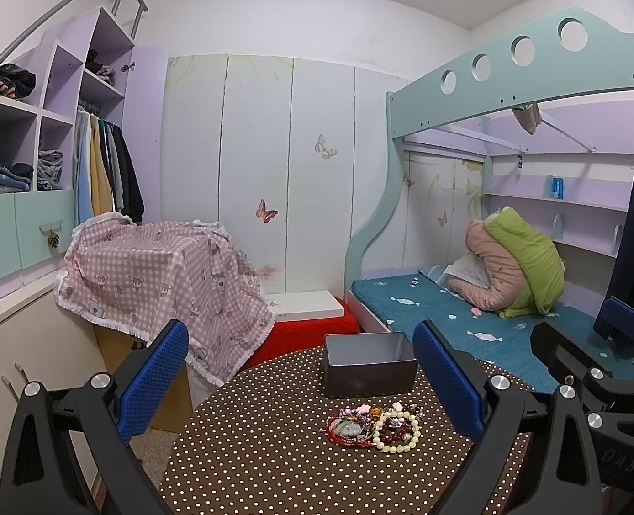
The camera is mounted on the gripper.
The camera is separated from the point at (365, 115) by 1.58 m.
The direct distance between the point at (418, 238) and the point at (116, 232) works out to 1.79 m.
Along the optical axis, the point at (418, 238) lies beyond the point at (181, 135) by 0.50 m.
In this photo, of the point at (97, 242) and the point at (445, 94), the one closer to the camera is the point at (97, 242).
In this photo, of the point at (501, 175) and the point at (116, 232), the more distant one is the point at (501, 175).
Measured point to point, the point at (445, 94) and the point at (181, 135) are 1.41 m apart.
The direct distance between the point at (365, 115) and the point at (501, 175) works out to 1.14 m.
